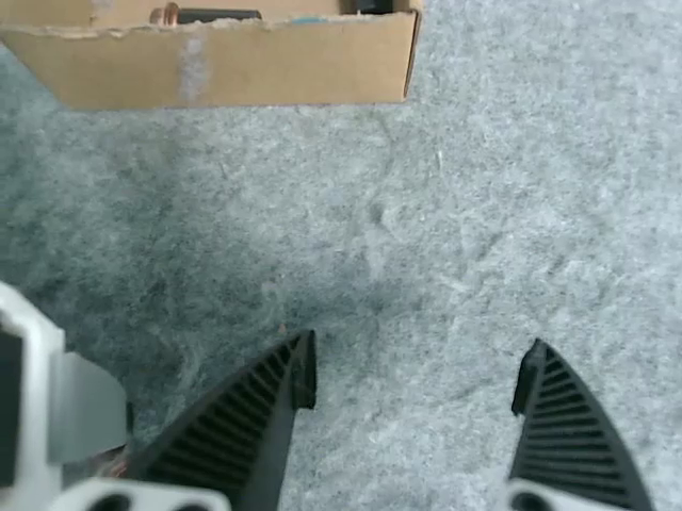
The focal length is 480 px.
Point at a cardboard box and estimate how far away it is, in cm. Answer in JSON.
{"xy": [98, 53], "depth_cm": 17.8}
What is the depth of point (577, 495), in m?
0.077
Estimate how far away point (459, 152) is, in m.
0.203
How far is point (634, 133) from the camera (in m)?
0.206
